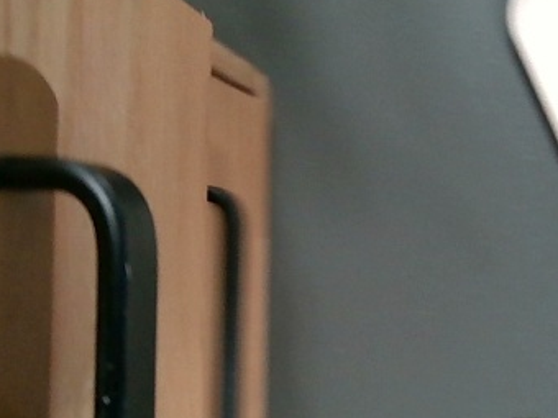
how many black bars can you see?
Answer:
two
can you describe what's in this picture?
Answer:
light wooden pieces with curved black bars fill the left side, seen close up. the rest is mostly a plain dark grey surface, with part of something pale in the top right corner. the picture is a bit blurry.
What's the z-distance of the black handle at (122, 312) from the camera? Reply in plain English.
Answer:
The camera is 13.3 centimetres from the black handle at (122, 312).
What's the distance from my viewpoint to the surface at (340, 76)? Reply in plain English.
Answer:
I'd say 38.8 centimetres.
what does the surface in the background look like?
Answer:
it's a plain, dark grey surface.
